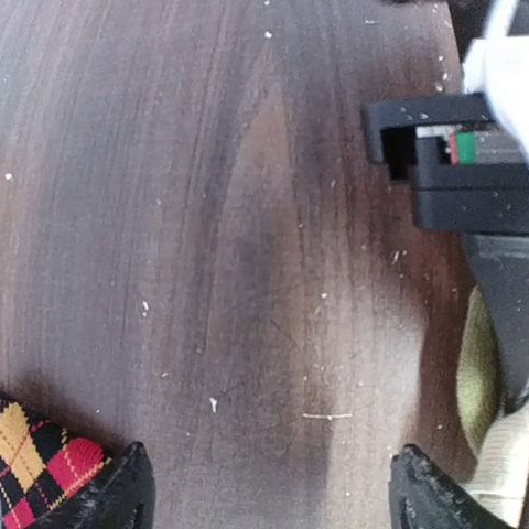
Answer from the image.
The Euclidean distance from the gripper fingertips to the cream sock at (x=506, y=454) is 7.3 centimetres.
